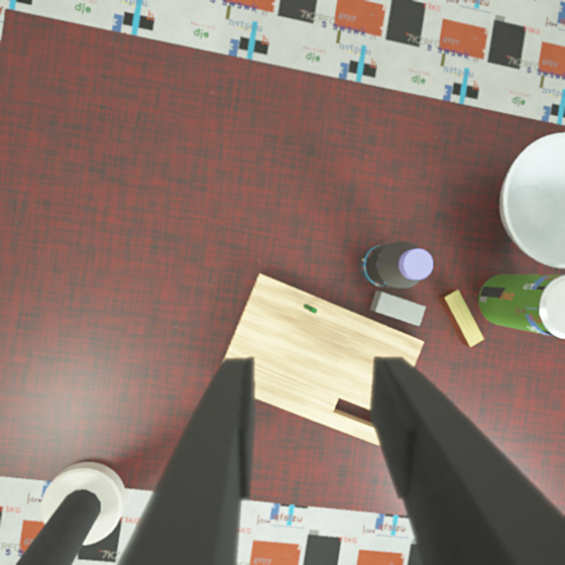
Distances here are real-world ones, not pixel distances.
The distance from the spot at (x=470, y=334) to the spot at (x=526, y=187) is 204 mm.
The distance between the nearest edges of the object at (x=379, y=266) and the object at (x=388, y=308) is 6 mm.
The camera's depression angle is 84°.
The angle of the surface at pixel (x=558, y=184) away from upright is 37°.
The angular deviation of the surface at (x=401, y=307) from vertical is 90°.
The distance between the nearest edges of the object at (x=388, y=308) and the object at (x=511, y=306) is 79 mm.
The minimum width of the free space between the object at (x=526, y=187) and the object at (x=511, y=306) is 11 mm.
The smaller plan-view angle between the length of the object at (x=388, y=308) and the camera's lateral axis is 18°.
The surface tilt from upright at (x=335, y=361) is 90°.
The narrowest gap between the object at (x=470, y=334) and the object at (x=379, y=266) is 63 mm.
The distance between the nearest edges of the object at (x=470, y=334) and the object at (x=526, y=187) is 83 mm.
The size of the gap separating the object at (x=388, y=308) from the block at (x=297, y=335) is 12 mm.
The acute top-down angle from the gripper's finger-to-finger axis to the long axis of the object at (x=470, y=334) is 61°.
